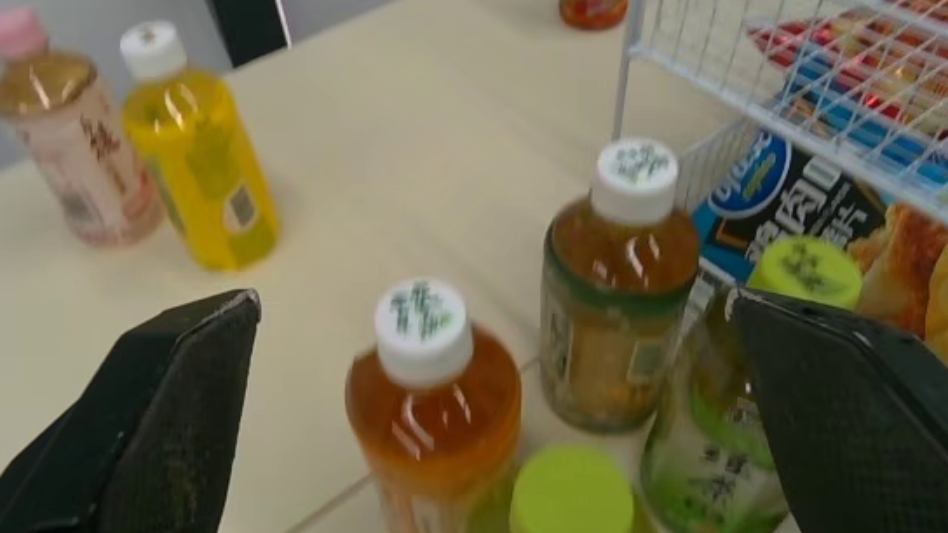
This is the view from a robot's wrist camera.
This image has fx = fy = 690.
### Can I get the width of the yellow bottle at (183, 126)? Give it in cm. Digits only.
5.5

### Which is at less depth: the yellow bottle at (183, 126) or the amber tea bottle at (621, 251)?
amber tea bottle

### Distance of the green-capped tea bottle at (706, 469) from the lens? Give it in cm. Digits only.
25.6

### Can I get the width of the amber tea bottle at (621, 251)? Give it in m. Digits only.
0.059

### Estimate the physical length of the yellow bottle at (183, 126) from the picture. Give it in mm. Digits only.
152

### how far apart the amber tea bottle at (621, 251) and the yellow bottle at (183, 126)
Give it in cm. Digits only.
23.8

